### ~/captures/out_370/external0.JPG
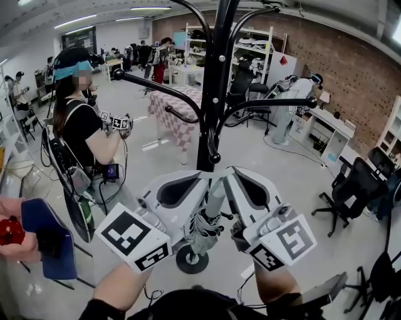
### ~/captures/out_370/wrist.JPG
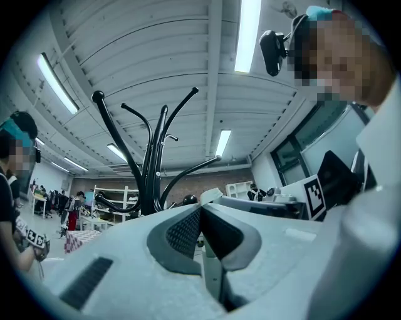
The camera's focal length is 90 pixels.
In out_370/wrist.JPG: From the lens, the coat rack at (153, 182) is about 0.2 m away.
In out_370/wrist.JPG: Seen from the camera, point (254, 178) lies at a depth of 3.7 m.
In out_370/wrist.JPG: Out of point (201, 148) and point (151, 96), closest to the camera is point (151, 96).
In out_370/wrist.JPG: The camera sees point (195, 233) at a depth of 0.1 m.
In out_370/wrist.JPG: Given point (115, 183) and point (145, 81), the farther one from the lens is point (115, 183).
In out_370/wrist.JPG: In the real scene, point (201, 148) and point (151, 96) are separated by 1.9 m, point to point.
